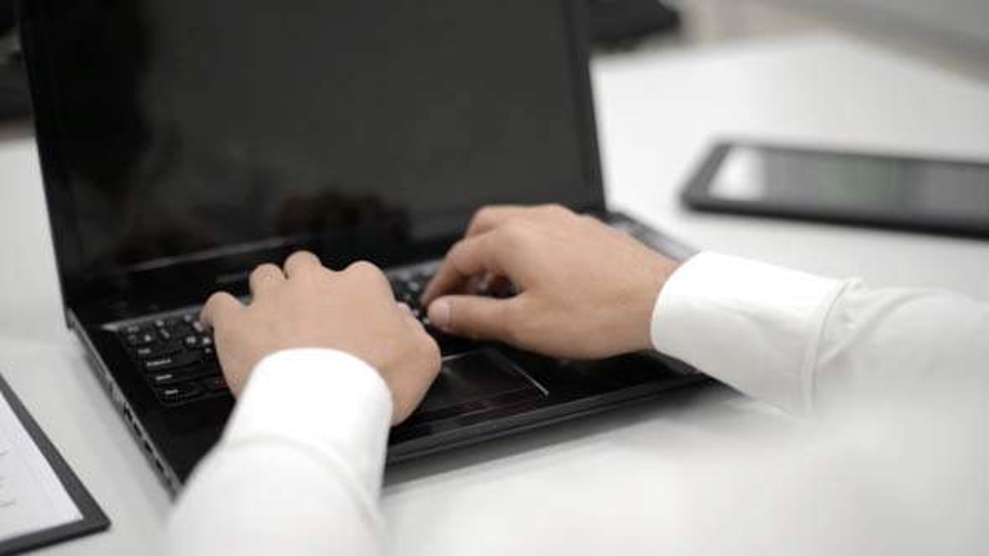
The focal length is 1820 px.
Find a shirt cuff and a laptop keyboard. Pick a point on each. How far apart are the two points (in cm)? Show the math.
Shirt cuff: pixel (746, 325), depth ≈ 126.6 cm
Laptop keyboard: pixel (195, 350), depth ≈ 131.6 cm
Offset across the image ≈ 39.2 cm
Depth offset = 131.6 − 126.6 = 5.0 cm
Total distance = √(offset across the image² + depth offset²) = √(39.2² + 5.0²) = 39.5 cm
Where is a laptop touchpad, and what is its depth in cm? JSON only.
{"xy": [475, 386], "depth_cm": 128.4}
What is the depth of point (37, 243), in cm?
164.8
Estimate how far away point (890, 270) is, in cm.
152.2
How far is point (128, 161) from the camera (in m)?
1.403
